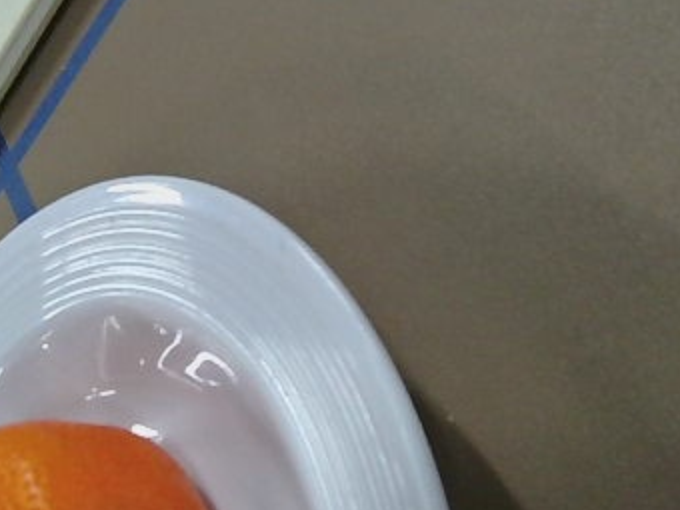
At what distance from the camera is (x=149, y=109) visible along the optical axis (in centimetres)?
28.4

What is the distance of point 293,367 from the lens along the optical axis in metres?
0.175

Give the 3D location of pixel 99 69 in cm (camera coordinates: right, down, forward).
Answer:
(-8.1, -6.3, 30.7)

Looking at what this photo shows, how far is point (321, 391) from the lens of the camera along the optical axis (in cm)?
16.9

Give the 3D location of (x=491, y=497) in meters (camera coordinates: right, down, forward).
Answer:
(0.029, 0.047, 0.181)

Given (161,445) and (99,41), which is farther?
(99,41)

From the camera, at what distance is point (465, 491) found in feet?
0.607

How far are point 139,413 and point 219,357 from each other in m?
0.034

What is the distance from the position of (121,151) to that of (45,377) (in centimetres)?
8.6

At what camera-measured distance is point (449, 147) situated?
20.8cm

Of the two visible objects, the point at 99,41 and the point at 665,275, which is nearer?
the point at 665,275

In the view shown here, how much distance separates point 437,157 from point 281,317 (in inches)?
2.21

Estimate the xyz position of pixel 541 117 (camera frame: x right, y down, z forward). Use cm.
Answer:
(4.1, -2.8, 19.6)

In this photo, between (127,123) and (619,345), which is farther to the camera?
(127,123)

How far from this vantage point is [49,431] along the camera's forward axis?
0.194m

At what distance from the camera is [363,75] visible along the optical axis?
9.06 inches

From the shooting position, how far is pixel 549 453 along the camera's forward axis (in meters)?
0.177

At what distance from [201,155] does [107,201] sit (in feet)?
0.157

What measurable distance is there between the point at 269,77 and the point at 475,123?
70 mm

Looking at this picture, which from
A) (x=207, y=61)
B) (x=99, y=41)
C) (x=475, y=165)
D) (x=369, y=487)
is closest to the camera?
(x=369, y=487)

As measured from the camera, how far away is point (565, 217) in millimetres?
187

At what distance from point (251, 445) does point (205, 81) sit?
11.9 cm

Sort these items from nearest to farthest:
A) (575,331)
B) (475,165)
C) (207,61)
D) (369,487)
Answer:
(369,487)
(575,331)
(475,165)
(207,61)
